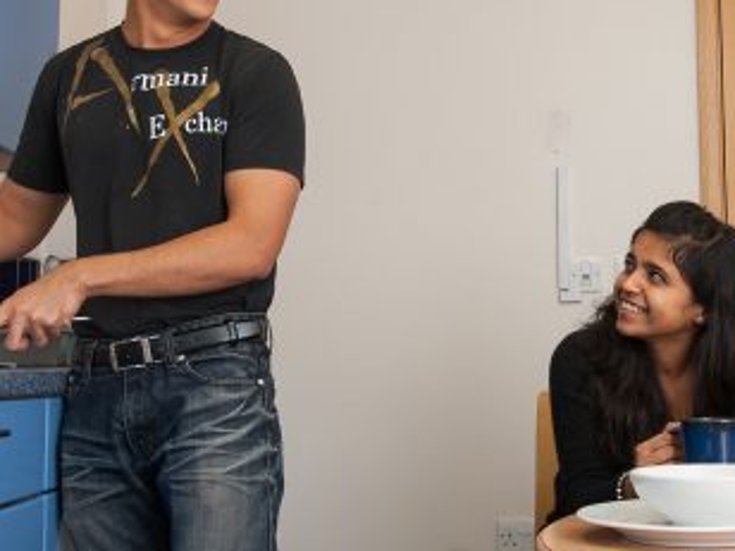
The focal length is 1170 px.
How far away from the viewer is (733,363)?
190 centimetres

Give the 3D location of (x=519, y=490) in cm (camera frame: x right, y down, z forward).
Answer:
(40, 57, 310)

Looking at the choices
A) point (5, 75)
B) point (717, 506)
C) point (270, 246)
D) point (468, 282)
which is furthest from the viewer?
point (468, 282)

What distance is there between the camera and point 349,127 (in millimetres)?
3282

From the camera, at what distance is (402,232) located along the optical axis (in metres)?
3.22

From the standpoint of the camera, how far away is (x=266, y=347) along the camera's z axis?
179 cm

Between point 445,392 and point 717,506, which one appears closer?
point 717,506

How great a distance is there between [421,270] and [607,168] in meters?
0.58

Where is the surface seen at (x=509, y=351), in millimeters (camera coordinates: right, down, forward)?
(382, 205, 3119)

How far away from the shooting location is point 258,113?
1.73 metres

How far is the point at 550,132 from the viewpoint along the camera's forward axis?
312cm

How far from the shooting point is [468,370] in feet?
10.3

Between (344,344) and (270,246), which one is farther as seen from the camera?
(344,344)

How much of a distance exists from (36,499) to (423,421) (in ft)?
4.63

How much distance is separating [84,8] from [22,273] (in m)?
0.86

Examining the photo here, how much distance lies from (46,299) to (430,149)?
1853mm

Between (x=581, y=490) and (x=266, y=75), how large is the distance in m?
0.79

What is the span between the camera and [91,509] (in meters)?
1.85

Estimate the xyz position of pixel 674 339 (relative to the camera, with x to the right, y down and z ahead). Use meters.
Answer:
(0.53, 0.11, 1.98)

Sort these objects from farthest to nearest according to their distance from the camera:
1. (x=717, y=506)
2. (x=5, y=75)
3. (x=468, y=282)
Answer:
(x=468, y=282)
(x=5, y=75)
(x=717, y=506)

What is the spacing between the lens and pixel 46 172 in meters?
1.97

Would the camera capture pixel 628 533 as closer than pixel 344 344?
Yes

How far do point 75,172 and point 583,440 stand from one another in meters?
0.88
